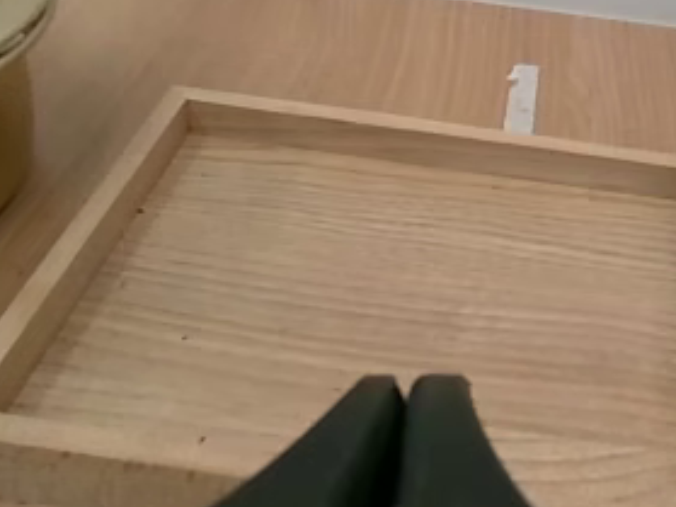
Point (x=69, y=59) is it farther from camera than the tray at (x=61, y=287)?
Yep

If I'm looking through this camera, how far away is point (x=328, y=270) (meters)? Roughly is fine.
Around 0.31 m.

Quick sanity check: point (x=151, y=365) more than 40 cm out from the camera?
Nope

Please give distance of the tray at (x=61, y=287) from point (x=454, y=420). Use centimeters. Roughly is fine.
The distance is about 20 cm.

